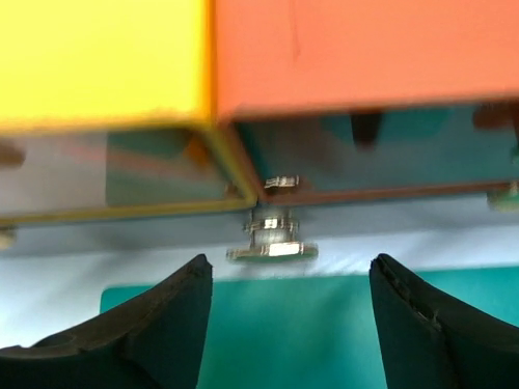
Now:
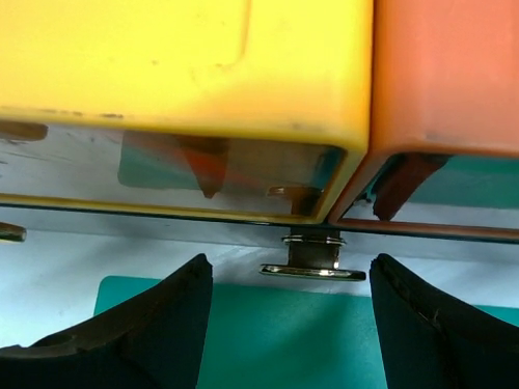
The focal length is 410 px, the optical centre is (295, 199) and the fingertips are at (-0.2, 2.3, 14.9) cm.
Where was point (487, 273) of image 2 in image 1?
[443, 239]
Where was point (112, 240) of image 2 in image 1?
[107, 255]
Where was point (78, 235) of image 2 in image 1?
[76, 255]
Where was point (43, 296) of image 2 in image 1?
[54, 312]
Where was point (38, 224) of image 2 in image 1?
[40, 248]
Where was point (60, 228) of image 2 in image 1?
[61, 249]
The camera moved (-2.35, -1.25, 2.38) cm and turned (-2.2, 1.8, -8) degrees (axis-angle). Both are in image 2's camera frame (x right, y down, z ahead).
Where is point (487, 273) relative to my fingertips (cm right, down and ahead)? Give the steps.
Same point in image 1: (443, 239)
Lens distortion: small
Without the rotation = (443, 239) rotated by (2.2, -1.8, 8) degrees = (422, 242)
Disparity in x = 422 - 487 = -65 px
Pixels from centre = 422 - 295 = 127 px
Depth = (focal length * move right - pixels from centre * move ahead) / disparity = (410 * (-2.35) - 127 * 2.38) / (-65) = (-963.5 - 302.26) / (-65) = -1265.76 / (-65) = 19.5 cm
Right of the camera = (x - centre x) * depth / focal length = (487 - 295) * 19.5 / 410 = 9.1 cm
Down from the camera = (y - centre y) * depth / focal length = (273 - 199) * 19.5 / 410 = 3.5 cm
Offset = (right, down, depth) - fingertips = (9.1, 3.5, 19.5) - (-0.2, 2.3, 14.9) = (9.3, 1.2, 4.6) cm
Would closing now pinch that exact spot? no
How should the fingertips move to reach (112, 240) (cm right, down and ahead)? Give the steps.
Same point in image 1: (107, 255)
Lens distortion: small
Without the rotation = (107, 255) rotated by (2.2, -1.8, 8) degrees = (87, 212)
Disparity in y = 212 - 240 = -28 px
Pixels from centre = 212 - 199 = 13 px
Depth = (focal length * move down - pixels from centre * move ahead) / disparity = (410 * (-1.25) - 13 * 2.38) / (-28) = (-512.5 - 30.94) / (-28) = -543.44 / (-28) = 19.4 cm
Right of the camera = (x - centre x) * depth / focal length = (112 - 295) * 19.4 / 410 = -8.7 cm
Down from the camera = (y - centre y) * depth / focal length = (240 - 199) * 19.4 / 410 = 1.9 cm
Offset = (right, down, depth) - fingertips = (-8.7, 1.9, 19.4) - (-0.2, 2.3, 14.9) = (-8.5, -0.4, 4.5) cm
Would closing now pinch that exact spot? no
